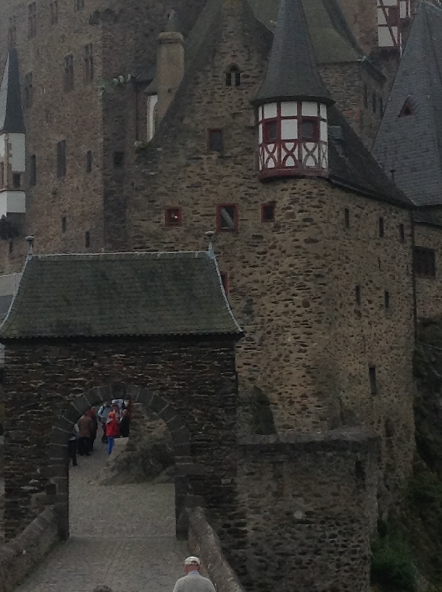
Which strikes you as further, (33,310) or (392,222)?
(392,222)

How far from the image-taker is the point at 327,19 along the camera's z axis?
51653 millimetres

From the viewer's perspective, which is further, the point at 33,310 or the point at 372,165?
the point at 372,165

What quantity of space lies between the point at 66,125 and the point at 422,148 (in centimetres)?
1423

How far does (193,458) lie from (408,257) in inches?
745

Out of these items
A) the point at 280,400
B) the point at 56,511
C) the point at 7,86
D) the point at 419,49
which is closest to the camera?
the point at 56,511

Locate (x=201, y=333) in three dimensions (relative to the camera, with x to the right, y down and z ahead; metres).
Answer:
(-0.33, 0.64, 28.20)

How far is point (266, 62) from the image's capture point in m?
42.7

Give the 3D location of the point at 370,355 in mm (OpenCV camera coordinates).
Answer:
(3780, 1499, 42721)

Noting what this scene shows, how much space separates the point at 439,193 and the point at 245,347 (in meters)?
10.1

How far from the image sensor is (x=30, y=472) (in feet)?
91.2

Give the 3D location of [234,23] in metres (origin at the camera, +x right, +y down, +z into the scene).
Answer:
(0.35, -6.94, 42.80)

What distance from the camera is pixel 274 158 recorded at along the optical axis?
41.0 m

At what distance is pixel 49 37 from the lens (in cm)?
5955

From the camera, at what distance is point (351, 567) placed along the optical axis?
32.2 m

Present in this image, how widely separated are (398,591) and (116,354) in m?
11.4

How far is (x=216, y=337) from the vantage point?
2823 centimetres

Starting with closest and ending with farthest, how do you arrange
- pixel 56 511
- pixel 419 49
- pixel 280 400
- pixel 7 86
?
pixel 56 511, pixel 280 400, pixel 419 49, pixel 7 86

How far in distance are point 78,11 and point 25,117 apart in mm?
5017

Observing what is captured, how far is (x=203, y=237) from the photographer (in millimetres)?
41253

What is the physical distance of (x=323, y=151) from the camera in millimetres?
40971

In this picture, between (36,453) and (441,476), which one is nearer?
(36,453)

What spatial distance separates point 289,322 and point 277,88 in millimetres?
5893
